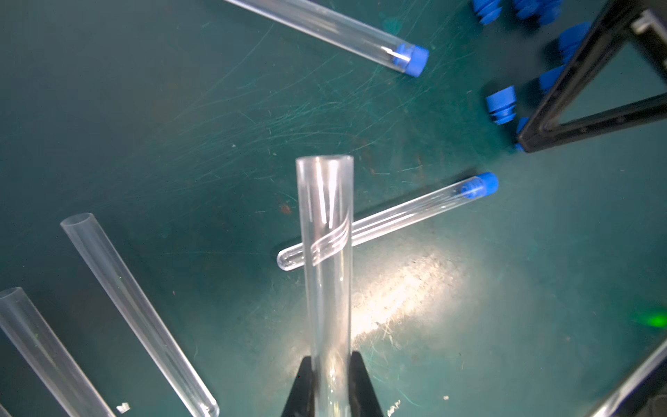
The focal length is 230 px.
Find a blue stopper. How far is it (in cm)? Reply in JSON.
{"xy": [480, 186], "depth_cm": 16.8}
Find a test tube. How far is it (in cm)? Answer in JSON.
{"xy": [404, 214], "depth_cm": 17.0}
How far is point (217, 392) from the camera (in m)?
0.16
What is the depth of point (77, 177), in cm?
14.6
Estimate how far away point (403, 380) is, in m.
0.18
